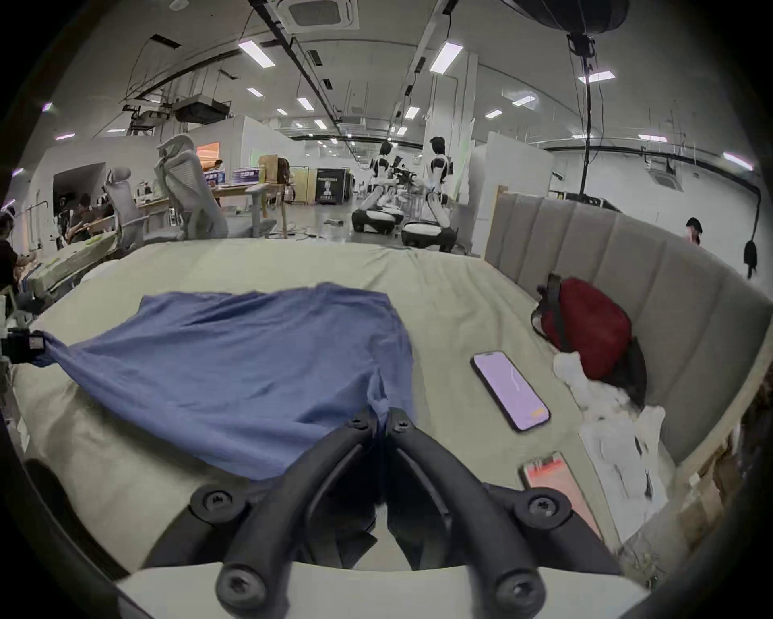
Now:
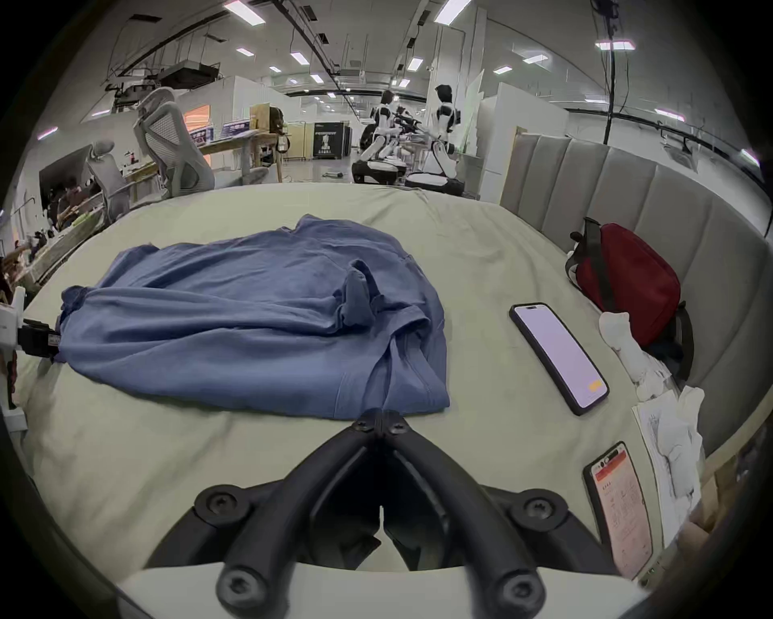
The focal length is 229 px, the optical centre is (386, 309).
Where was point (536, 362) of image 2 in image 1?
[486, 396]
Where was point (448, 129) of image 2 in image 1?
[442, 181]
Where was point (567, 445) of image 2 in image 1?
[505, 452]
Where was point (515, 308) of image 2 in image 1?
[474, 357]
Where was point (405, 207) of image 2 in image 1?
[398, 269]
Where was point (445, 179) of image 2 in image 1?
[438, 229]
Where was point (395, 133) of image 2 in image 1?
[393, 184]
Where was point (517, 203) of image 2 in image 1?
[499, 256]
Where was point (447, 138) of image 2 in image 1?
[440, 189]
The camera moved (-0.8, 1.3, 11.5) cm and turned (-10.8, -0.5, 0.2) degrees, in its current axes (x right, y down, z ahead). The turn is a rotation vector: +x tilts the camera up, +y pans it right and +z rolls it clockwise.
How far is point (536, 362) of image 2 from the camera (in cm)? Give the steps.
In image 1: (486, 396)
Lens distortion: too large to triangulate
Depth ≈ 20.9 cm
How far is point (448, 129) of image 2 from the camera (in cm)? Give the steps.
In image 1: (442, 181)
Lens distortion: too large to triangulate
Depth ≈ 198.4 cm
